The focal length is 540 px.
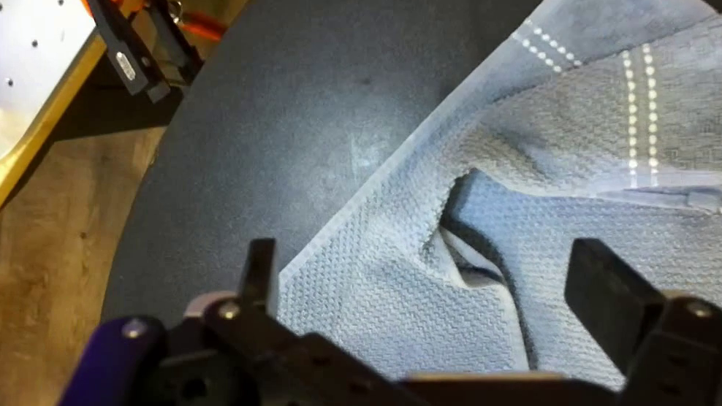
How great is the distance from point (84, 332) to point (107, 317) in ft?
3.88

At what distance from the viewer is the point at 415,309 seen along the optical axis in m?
0.34

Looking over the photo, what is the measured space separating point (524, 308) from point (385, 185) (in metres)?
0.11

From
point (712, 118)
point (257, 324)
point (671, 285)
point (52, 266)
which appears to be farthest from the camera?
point (52, 266)

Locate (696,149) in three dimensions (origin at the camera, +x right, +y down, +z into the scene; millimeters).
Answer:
(158, -25, 265)

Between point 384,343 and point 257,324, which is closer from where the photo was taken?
point 257,324

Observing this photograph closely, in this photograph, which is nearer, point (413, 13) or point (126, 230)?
point (413, 13)

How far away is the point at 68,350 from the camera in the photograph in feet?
4.73

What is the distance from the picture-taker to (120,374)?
3.59 inches

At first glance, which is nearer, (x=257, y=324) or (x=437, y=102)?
(x=257, y=324)

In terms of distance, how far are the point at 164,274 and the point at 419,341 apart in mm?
190

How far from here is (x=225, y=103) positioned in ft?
1.15

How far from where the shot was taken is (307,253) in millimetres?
350

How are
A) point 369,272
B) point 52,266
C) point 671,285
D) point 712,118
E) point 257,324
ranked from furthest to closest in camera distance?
point 52,266 > point 369,272 > point 671,285 > point 712,118 > point 257,324

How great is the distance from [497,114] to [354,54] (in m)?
0.09

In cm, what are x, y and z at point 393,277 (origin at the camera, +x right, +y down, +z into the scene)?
(2.0, 4.7, 34.2)

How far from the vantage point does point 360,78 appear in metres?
0.33

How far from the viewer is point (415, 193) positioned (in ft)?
1.07

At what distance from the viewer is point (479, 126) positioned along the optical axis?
295 mm

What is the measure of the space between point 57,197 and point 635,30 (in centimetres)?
141.2

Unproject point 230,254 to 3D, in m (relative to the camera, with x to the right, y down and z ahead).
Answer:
(-0.092, 0.036, 0.370)

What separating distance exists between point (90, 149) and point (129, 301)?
104.6cm

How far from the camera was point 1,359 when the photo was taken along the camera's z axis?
4.940ft
